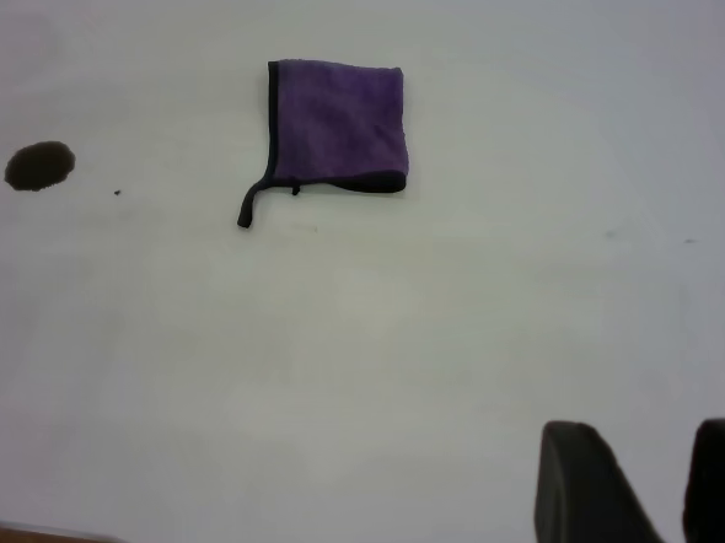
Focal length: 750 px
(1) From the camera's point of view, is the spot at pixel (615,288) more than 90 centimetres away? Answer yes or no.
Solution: no
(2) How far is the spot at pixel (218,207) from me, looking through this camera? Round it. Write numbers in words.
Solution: fifty-six centimetres
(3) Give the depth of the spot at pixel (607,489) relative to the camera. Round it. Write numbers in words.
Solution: ten centimetres
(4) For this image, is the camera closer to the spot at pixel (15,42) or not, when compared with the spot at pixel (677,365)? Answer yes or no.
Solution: no
